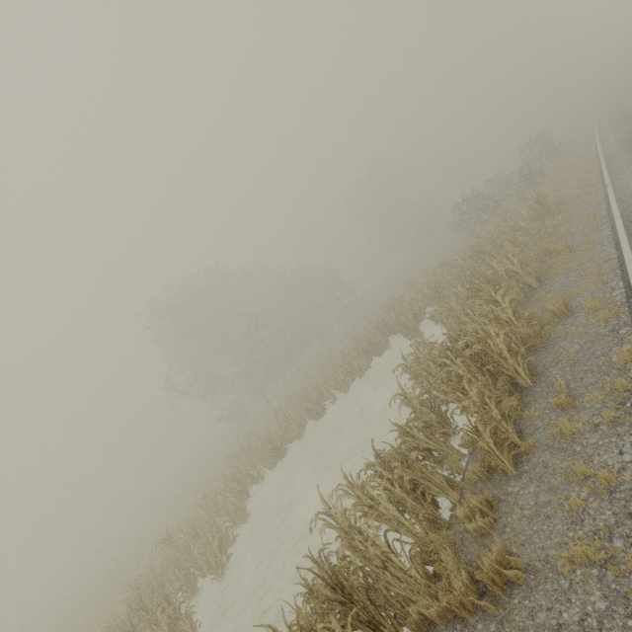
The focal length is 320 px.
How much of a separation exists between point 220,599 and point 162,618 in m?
1.86

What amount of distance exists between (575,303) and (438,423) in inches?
192

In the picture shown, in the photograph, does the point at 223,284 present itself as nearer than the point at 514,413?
No

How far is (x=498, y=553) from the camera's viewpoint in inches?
174

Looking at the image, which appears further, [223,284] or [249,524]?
[223,284]

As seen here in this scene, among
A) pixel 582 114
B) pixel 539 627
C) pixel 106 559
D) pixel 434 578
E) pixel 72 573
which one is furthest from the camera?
pixel 582 114

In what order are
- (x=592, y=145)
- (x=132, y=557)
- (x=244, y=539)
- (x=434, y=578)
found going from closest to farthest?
(x=434, y=578)
(x=244, y=539)
(x=132, y=557)
(x=592, y=145)

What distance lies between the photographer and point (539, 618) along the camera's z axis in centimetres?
370

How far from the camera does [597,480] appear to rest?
4.47 metres

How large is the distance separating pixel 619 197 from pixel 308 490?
16.5 m

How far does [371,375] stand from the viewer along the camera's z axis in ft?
63.6

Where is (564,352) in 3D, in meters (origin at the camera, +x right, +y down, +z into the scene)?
(5.57, 0.81, 7.09)

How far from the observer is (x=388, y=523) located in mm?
5805

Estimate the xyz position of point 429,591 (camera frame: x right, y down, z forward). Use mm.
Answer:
(1691, 4114, 4727)

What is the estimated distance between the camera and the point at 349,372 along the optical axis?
1988 cm

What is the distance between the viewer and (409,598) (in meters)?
5.04

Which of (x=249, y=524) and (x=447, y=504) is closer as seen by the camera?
(x=447, y=504)

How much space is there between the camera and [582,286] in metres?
8.95

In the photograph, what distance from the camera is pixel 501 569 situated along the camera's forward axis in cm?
416
